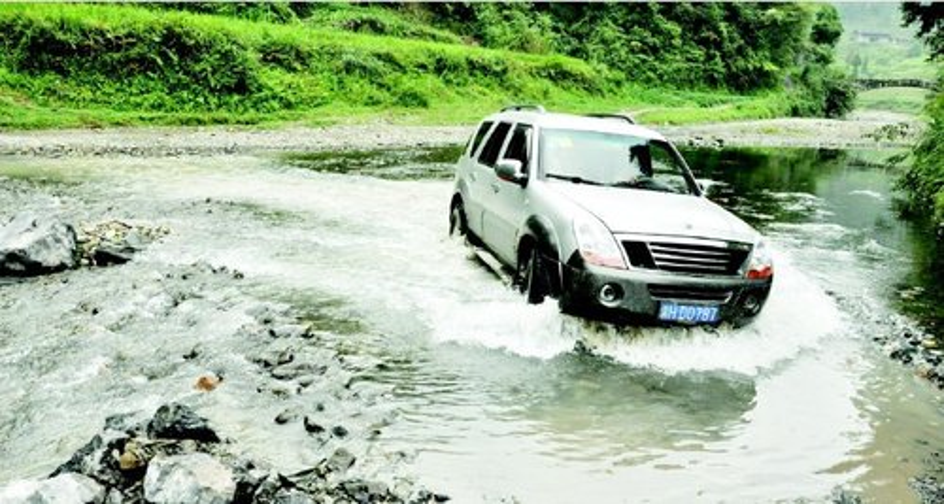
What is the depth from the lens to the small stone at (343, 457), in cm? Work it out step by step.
Opposite edges: (327, 459), (356, 459)
True size across the line of sight: about 17.0 cm
Size in pixels = 356 - 327 = 29 px
Focal length: about 830 px
Depth = focal length * true size / size in pixels = 830 * 17.0 / 29 = 486.6 cm
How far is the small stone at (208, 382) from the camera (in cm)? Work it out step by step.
Opposite edges: (195, 381), (223, 381)
True size across the line of sight: about 19.9 cm
Size in pixels = 223 - 195 = 28 px
Depth = focal length * true size / size in pixels = 830 * 19.9 / 28 = 589.9 cm
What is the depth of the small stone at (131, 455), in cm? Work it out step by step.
Opposite edges: (132, 440), (132, 470)
True size across the line of sight: about 15.7 cm
Size in pixels = 470 - 440 = 30 px
Depth = focal length * true size / size in pixels = 830 * 15.7 / 30 = 434.4 cm
